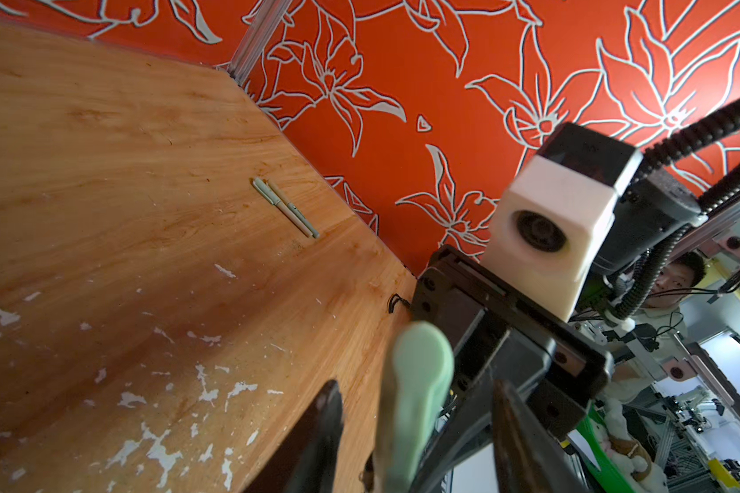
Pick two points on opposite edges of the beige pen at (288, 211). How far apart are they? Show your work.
True size ≈ 13.4 cm
Edges: (254, 180), (311, 232)
Size in pixels = sqrt((311 - 254)^2 + (232 - 180)^2) = 77 px
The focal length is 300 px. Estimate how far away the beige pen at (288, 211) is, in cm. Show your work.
Depth = focal length * true size / size in pixels = 300 * 13.4 / 77 = 52.2 cm
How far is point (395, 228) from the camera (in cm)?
82.9
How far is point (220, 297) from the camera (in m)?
0.364
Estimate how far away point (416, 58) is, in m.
0.698
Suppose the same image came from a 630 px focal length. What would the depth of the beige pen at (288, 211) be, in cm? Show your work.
Depth = focal length * true size / size in pixels = 630 * 13.4 / 77 = 109.6 cm
